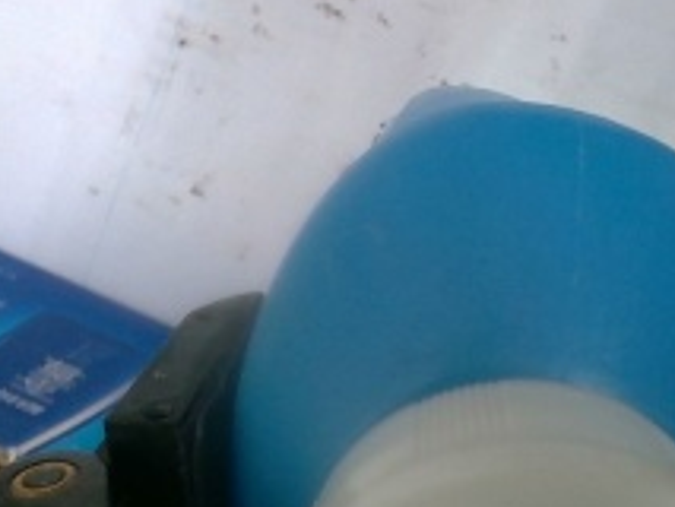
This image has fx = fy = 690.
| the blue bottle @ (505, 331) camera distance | 7 centimeters |
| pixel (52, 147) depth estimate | 39 centimeters |
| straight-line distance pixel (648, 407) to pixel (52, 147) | 38 centimeters |
